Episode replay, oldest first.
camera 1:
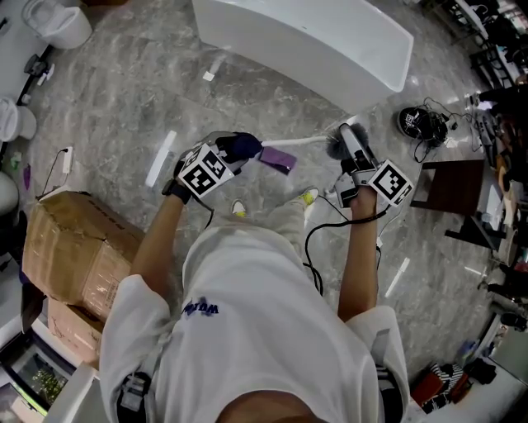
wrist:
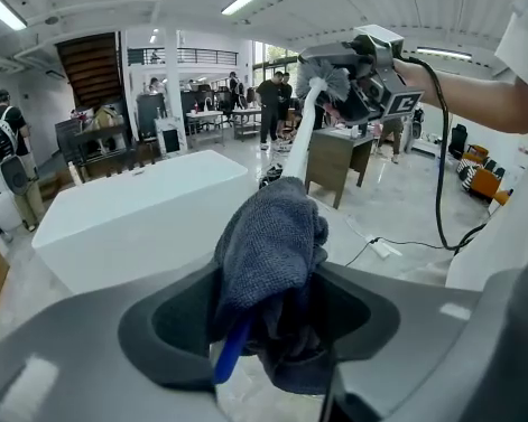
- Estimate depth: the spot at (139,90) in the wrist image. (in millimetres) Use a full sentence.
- The camera is separated from the spot at (139,90) in the wrist image by 2775 mm.
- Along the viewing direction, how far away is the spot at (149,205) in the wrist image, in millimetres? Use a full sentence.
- From where the picture was taken, the spot at (149,205) in the wrist image is about 830 mm away.
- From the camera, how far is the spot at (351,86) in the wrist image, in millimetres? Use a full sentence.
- The spot at (351,86) in the wrist image appears at a camera distance of 204 mm.
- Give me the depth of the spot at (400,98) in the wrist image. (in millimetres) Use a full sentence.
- The range from the camera to the spot at (400,98) in the wrist image is 160 mm.
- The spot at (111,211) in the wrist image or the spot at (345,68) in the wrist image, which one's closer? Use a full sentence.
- Out of the spot at (345,68) in the wrist image and the spot at (111,211) in the wrist image, closest to the camera is the spot at (345,68) in the wrist image.
